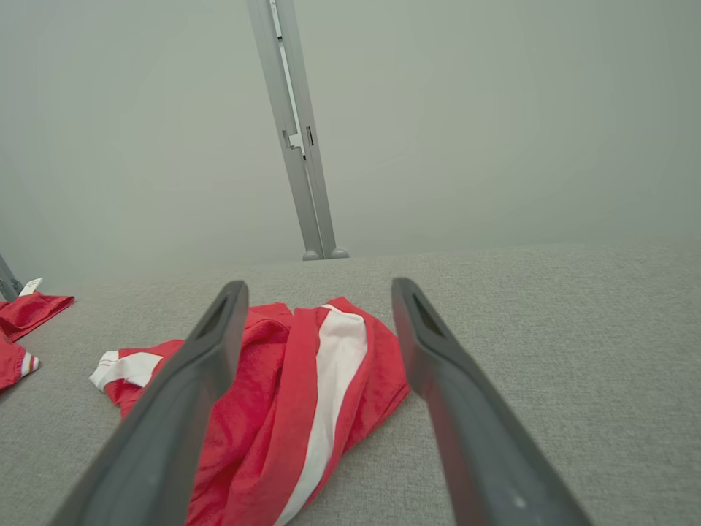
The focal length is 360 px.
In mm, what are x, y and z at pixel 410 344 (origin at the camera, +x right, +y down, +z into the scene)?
(15, 20, 91)

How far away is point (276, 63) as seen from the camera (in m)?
0.645

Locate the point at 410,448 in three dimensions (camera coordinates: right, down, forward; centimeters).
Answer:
(3.6, 11.3, 22.4)

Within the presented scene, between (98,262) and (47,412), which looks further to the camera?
(98,262)

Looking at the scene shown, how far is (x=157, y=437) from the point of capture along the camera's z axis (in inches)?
2.32

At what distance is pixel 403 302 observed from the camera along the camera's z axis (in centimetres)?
10.1

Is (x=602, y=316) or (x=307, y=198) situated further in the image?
(x=307, y=198)

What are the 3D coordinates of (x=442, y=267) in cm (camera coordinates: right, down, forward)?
(10.2, 0.6, 42.0)

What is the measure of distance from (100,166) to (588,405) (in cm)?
97.6

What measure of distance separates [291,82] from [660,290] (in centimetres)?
61.1

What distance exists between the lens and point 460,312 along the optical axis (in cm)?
33.3

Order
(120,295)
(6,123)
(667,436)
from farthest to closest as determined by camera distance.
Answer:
(6,123) > (120,295) > (667,436)

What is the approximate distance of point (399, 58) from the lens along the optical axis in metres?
0.618

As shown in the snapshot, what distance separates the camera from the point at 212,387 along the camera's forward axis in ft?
0.260

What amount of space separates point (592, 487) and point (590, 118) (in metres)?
0.617

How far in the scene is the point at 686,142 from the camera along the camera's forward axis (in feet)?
2.051

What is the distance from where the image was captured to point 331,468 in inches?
7.84

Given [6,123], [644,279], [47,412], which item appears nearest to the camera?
[47,412]

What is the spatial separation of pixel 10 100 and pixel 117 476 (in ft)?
3.627

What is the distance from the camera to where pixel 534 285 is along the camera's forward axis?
35.9 centimetres

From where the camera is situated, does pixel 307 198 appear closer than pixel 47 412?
No

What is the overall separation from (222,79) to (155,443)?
75.0 cm

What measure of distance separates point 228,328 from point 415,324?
4.7cm
